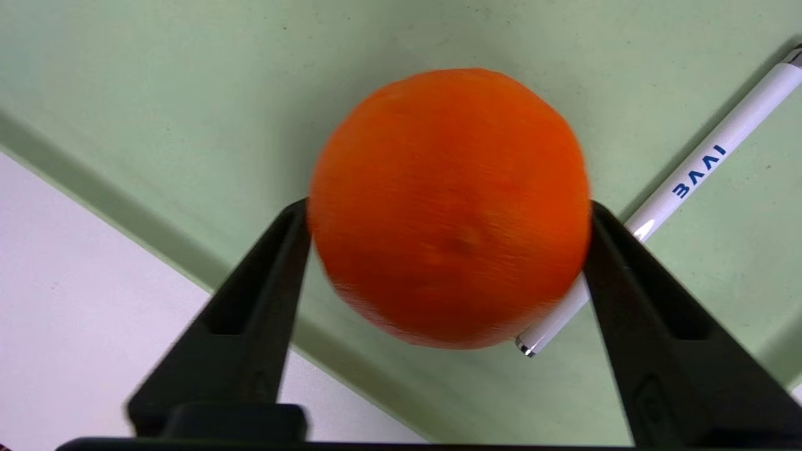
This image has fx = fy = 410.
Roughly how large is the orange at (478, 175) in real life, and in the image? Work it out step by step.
Actual span ~ 6.2 cm
Edge pixels: (363, 316), (541, 100)
Span in pixels = sqrt((541 - 363)**2 + (316 - 100)**2) = 280 px
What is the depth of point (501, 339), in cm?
9.4
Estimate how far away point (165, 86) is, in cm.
15.2
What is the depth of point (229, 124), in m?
0.153
